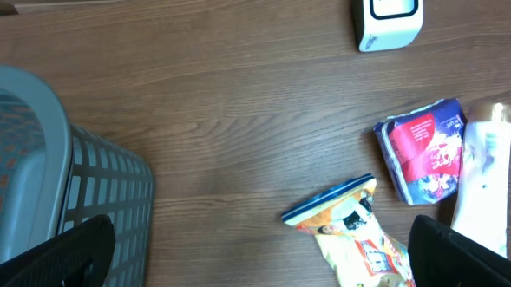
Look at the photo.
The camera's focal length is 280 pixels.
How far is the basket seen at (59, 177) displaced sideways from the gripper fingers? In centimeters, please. 13.9 to the left
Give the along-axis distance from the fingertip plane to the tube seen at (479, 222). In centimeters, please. 19.8
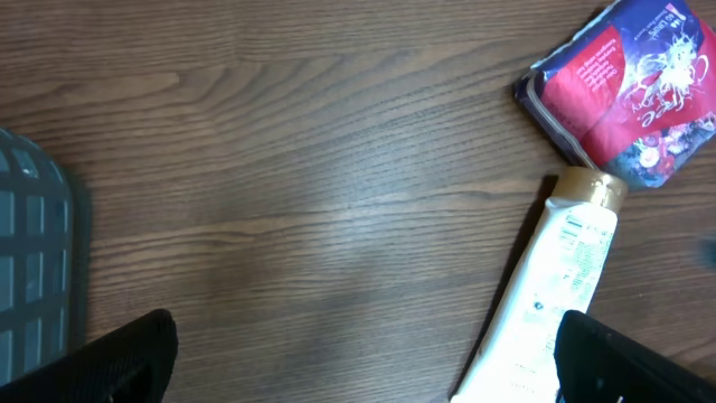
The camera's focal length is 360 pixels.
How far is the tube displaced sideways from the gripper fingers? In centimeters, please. 11.6 to the right
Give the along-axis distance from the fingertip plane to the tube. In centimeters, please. 12.0
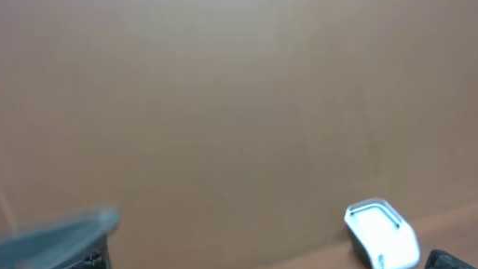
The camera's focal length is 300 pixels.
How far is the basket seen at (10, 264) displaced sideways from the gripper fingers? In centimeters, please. 29.5 to the left
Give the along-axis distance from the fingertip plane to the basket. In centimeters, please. 19.2
